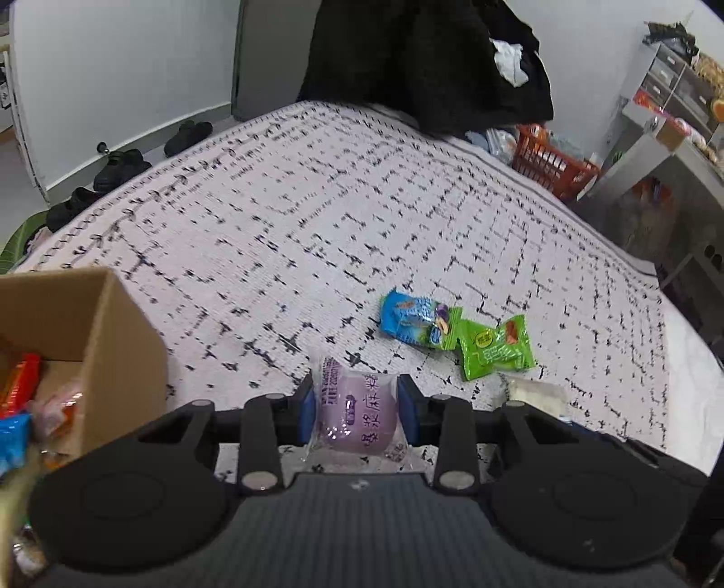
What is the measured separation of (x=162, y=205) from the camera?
27.9 centimetres

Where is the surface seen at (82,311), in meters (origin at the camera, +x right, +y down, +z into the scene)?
(-0.148, 0.005, 0.135)

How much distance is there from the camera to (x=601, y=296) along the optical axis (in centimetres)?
31.9

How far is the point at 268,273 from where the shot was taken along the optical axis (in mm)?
256

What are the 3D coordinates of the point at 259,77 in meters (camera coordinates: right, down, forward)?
(-0.412, -0.926, 1.120)

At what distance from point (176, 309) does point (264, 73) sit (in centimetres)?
129.4

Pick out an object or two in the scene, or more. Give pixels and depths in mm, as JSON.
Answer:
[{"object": "checked bedspread", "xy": [317, 217], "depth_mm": 302}, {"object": "green packet", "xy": [493, 348], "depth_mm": 231}, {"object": "blue packet", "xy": [414, 321], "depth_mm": 237}, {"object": "purple mochi packet", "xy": [355, 414], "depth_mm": 137}, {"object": "cardboard box", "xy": [104, 335], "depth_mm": 111}]

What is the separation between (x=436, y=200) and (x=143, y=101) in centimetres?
122.5

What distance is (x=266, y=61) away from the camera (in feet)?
3.446

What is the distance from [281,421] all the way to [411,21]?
1.625 ft

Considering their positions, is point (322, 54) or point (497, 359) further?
point (322, 54)

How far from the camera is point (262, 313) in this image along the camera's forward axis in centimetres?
23.6

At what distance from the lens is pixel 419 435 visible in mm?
99

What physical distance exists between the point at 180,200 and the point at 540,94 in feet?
2.160

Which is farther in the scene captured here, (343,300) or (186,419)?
(343,300)

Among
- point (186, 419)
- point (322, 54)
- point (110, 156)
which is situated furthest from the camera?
point (110, 156)

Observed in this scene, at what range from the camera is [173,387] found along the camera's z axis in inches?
7.58

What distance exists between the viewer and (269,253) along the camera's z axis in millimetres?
269
